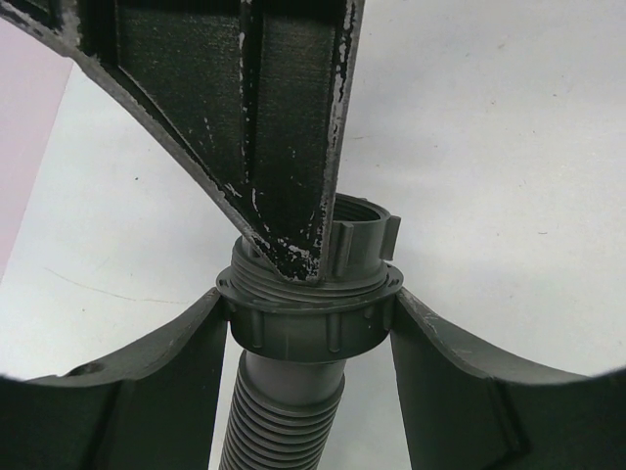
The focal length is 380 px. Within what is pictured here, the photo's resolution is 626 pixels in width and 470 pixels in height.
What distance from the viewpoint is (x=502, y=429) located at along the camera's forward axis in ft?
0.20

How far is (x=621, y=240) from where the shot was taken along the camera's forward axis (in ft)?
0.60

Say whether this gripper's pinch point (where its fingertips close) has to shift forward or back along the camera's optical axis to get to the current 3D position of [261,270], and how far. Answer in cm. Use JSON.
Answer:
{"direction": "back", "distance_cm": 2.9}

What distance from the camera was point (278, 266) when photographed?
11.1 cm

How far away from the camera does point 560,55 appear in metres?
0.22

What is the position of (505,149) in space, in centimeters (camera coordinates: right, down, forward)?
(11.2, -5.2, 21.8)

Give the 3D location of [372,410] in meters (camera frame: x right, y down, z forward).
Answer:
(0.035, 0.100, 0.220)

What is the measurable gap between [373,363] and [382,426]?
3.4 cm

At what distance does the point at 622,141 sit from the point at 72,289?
46.2cm

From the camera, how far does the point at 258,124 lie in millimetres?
84

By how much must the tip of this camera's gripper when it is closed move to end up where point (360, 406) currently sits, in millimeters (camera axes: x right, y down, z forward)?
(31, 82, 74)

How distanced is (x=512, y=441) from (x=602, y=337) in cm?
15.9

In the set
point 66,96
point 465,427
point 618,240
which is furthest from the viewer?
point 66,96

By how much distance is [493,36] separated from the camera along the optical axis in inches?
9.34

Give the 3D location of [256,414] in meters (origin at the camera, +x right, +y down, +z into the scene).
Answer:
(-0.021, 0.066, 0.143)

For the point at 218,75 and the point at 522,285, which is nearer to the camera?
the point at 218,75

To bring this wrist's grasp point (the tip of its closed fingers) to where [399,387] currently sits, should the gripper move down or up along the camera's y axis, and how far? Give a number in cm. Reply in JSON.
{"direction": "down", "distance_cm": 3.2}

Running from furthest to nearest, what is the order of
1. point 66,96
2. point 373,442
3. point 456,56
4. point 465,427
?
point 66,96 → point 456,56 → point 373,442 → point 465,427

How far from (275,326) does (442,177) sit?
158 mm

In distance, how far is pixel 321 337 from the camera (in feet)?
0.40

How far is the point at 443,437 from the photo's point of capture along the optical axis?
0.09 m

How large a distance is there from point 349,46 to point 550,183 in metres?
0.18

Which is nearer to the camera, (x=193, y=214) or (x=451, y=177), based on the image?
(x=451, y=177)

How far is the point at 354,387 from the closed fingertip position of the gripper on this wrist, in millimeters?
110

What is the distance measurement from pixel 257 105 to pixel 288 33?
0.051ft

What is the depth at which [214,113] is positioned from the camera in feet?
0.28

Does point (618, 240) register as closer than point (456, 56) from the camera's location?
Yes
